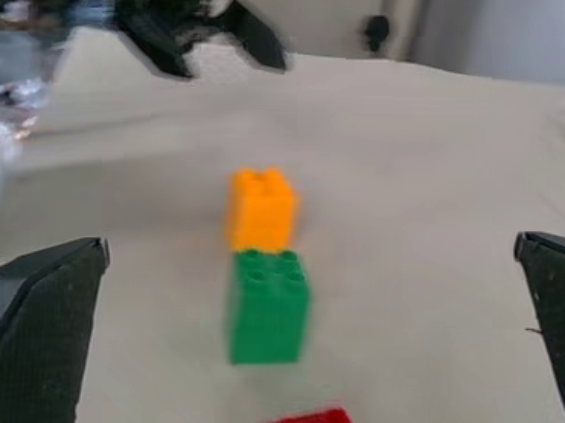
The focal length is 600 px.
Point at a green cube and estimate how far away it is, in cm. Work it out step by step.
Position in the image: (268, 306)
Opposite edges: (265, 362), (270, 253)
Size in the image = √((270 - 265)² + (362 - 253)²) = 109 px
Actual size ≈ 4.8 cm
Distance from the camera = focal length × actual size / size in the image = 600 × 4.8 / 109 = 26.4 cm
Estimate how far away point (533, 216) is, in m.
0.45
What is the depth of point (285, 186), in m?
0.34
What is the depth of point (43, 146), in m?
0.41
